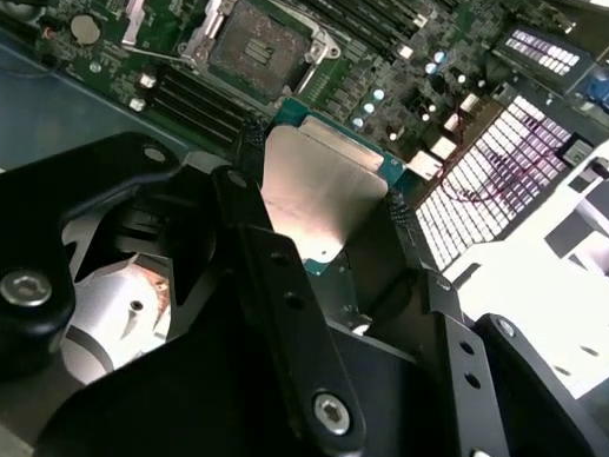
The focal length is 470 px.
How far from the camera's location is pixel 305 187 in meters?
0.146

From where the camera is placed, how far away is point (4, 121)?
0.930 feet

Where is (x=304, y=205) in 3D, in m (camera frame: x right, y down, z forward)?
(0.000, -0.007, 0.150)

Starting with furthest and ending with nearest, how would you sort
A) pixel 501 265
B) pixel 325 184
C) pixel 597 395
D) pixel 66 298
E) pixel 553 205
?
pixel 597 395 > pixel 501 265 > pixel 553 205 > pixel 325 184 > pixel 66 298

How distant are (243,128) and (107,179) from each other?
5.7 cm

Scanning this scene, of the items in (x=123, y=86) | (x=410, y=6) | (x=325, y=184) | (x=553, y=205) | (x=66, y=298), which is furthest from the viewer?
(x=123, y=86)

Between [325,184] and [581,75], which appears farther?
[581,75]

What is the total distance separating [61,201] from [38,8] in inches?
13.18

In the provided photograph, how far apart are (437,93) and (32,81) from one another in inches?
11.69

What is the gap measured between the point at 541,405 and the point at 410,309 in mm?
33

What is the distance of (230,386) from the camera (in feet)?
0.225

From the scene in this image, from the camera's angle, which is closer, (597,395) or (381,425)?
(381,425)

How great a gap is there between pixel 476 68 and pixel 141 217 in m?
0.318

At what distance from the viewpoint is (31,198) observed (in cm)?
7.7

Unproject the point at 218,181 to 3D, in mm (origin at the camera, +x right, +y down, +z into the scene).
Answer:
(-20, -11, 105)

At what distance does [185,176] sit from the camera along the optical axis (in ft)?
0.357

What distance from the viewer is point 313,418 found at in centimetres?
6.1

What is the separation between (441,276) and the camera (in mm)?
125

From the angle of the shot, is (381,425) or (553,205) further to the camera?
(553,205)

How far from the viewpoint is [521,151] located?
29.1cm

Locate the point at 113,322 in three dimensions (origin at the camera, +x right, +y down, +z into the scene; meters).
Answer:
(-0.174, 0.085, 0.418)

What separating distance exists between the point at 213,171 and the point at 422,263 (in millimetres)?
61

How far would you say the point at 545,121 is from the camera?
0.930ft
